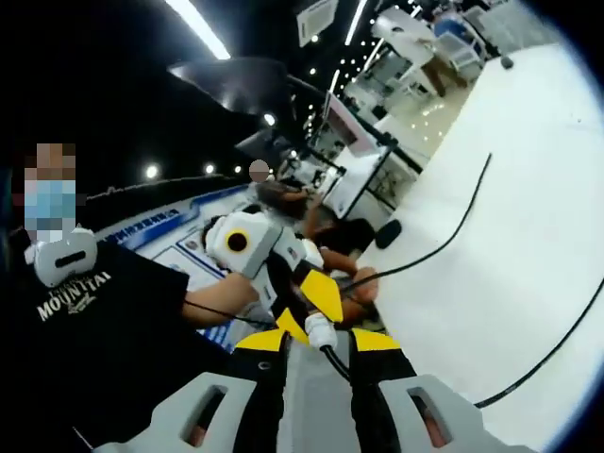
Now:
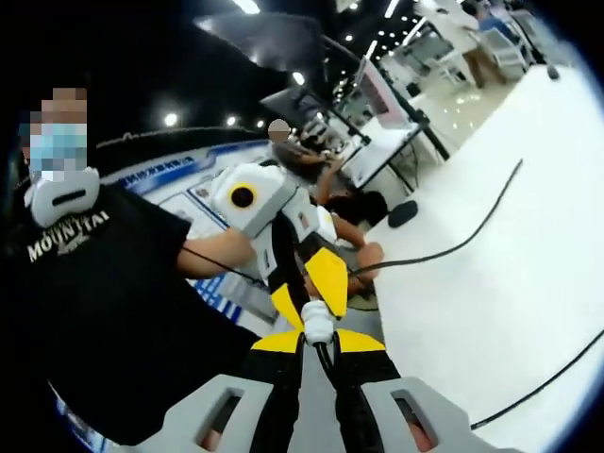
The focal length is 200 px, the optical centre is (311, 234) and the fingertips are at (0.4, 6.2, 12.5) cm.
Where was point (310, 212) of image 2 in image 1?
[296, 245]
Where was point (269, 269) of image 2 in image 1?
[271, 300]
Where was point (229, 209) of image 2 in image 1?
[227, 254]
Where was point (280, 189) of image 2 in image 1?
[269, 230]
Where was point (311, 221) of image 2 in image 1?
[299, 252]
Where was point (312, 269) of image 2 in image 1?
[307, 289]
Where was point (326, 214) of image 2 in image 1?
[311, 244]
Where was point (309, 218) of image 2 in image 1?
[296, 250]
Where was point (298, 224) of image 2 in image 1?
[289, 257]
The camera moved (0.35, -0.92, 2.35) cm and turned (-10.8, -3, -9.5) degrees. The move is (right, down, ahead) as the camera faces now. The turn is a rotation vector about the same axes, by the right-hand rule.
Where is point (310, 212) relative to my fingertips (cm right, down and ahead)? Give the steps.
Same point in image 1: (296, 245)
Lens distortion: small
Corrected for the turn = (296, 245) rotated by (10.8, 3, 9.5) degrees = (308, 206)
Disparity in y = 206 - 212 = -6 px, too small to triangulate
Estimated depth ≈ 17.3 cm
Right of the camera = (x - centre x) * depth / focal length = (310 - 311) * 17.3 / 200 = -0.1 cm
Down from the camera = (y - centre y) * depth / focal length = (212 - 234) * 17.3 / 200 = -1.9 cm
From the fingertips = (right, down, depth) - fingertips = (-0.1, -1.9, 17.3) - (0.4, 6.2, 12.5) = (-0.5, -8.1, 4.8) cm
Between the fingers? no
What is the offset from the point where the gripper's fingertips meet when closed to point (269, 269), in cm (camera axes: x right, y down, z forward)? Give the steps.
Same point in image 1: (271, 300)
Lens distortion: too large to triangulate
Estimated depth ≈ 17.7 cm
Right of the camera = (x - centre x) * depth / focal length = (269 - 311) * 17.7 / 200 = -3.7 cm
Down from the camera = (y - centre y) * depth / focal length = (269 - 234) * 17.7 / 200 = 3.1 cm
From the fingertips = (right, down, depth) - fingertips = (-3.7, 3.1, 17.7) - (0.4, 6.2, 12.5) = (-4.1, -3.1, 5.2) cm
Between the fingers? no
